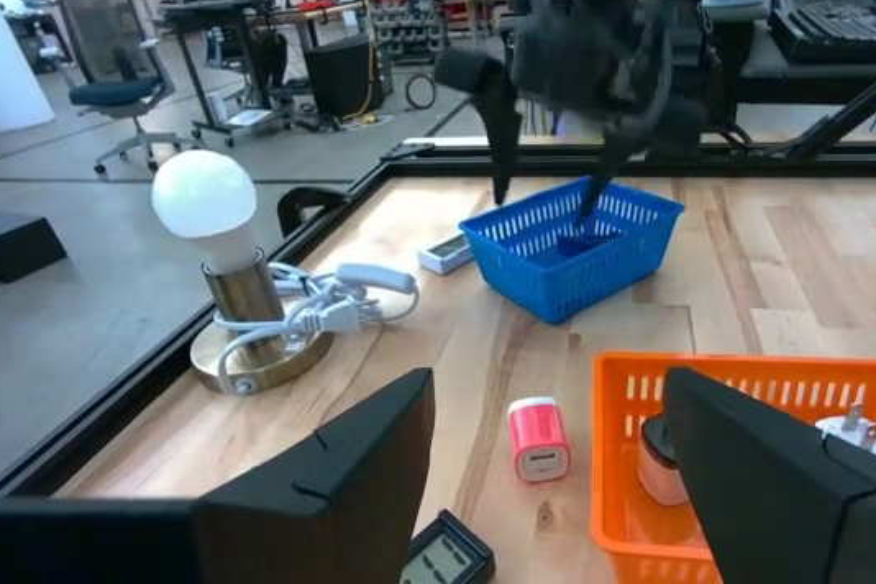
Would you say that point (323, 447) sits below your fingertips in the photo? yes
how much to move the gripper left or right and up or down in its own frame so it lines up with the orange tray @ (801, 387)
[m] right: 0.136 metres and down: 0.078 metres
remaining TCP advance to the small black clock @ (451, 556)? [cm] 8.4 centimetres
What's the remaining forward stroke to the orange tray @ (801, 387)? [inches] 5.3 inches
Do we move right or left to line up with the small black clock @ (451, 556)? left
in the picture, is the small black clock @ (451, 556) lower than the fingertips yes
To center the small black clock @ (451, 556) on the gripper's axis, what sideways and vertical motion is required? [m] left: 0.034 metres and down: 0.135 metres
